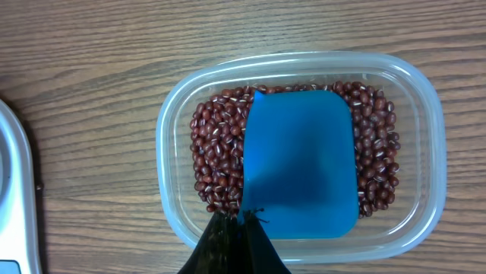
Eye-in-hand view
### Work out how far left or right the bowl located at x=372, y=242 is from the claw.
right by 7.6 centimetres

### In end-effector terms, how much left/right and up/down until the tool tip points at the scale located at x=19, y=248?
left by 19.6 centimetres, down by 10.9 centimetres

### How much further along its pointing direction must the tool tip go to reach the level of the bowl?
about 3.2 centimetres

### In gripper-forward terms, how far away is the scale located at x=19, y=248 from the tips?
about 8.2 centimetres

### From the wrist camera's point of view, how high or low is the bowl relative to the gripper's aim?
down by 4.4 centimetres

